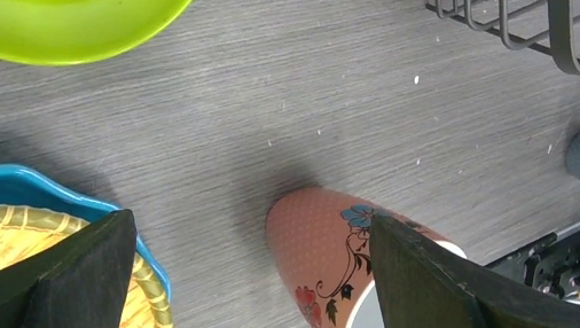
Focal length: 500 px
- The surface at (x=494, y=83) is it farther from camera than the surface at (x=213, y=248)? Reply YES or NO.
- YES
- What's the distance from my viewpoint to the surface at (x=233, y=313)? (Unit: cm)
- Somewhere near 32.2cm.
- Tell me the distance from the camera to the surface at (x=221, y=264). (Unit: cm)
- Its depth is about 30.3cm.
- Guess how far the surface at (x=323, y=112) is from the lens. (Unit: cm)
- The depth is 30.4cm.
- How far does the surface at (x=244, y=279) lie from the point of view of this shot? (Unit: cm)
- Looks like 31.7cm.
